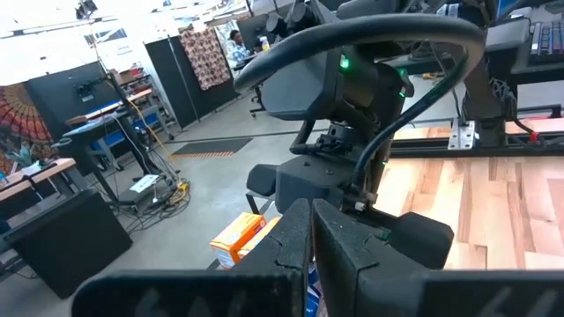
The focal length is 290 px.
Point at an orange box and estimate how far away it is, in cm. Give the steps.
Pixel: (249, 223)
Edge pixels: (217, 257), (262, 216)
Span in pixels = sqrt((262 - 217)^2 + (257 - 216)^2) = 61 px
Actual span ≈ 8.2 cm
Distance = focal length * actual span / span in pixels = 290 * 8.2 / 61 = 39.0 cm
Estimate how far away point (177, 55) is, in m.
5.225
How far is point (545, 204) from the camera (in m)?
0.475
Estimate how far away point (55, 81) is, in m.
2.596
